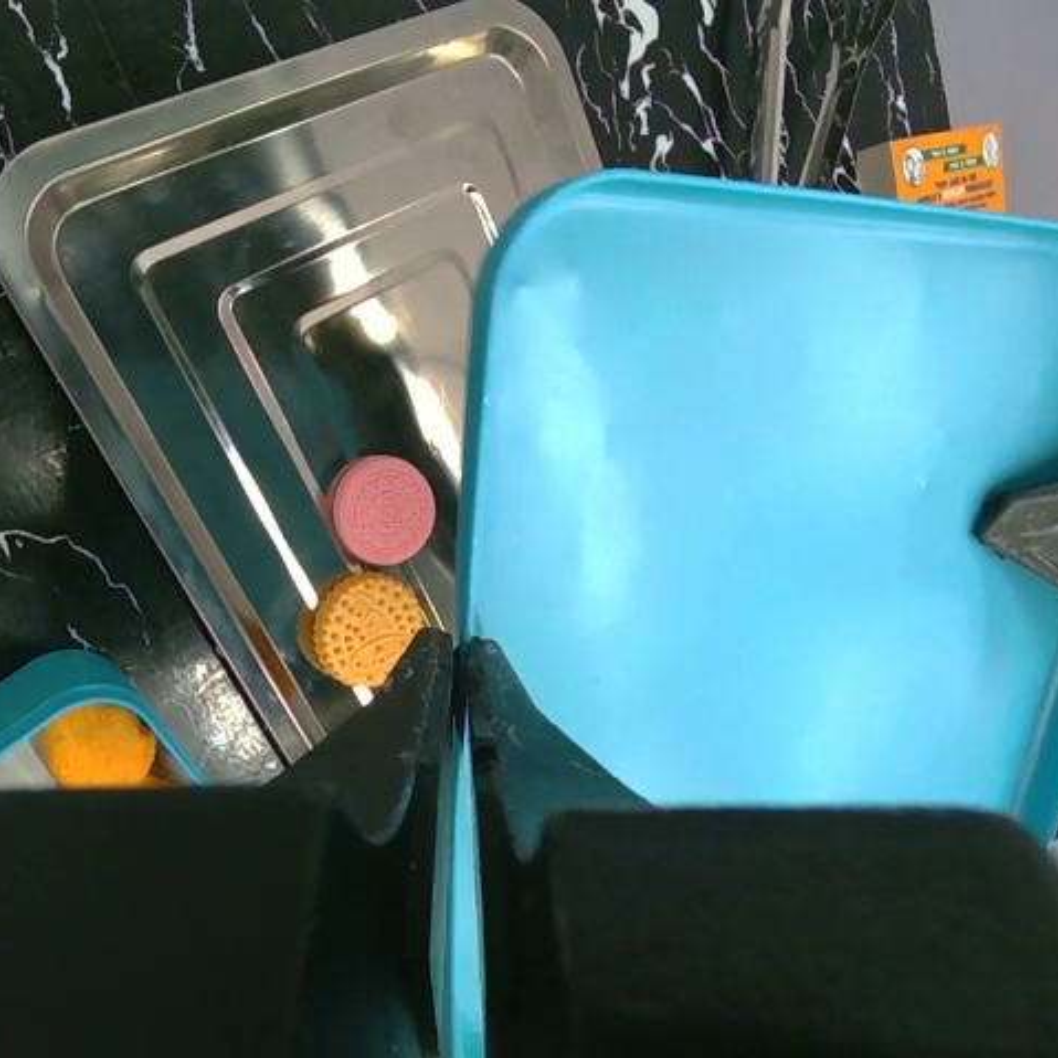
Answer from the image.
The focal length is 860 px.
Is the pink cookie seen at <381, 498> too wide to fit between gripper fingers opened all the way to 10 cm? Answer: no
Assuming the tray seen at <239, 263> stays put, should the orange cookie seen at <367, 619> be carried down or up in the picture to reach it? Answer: up
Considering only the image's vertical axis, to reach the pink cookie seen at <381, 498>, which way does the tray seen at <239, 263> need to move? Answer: down
